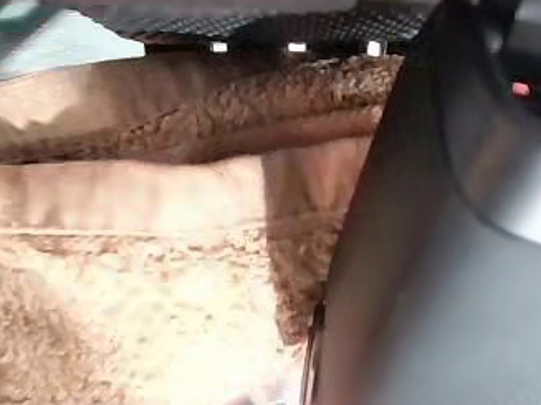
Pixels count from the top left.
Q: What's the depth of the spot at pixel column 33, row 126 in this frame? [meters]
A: 0.112
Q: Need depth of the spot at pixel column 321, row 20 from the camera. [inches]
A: 3.2
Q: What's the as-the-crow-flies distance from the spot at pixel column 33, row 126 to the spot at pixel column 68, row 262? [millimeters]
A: 36
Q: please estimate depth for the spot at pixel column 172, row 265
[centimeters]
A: 9.2
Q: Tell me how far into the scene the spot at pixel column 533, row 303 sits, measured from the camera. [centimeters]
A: 6.3
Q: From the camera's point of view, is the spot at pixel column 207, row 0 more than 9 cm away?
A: no
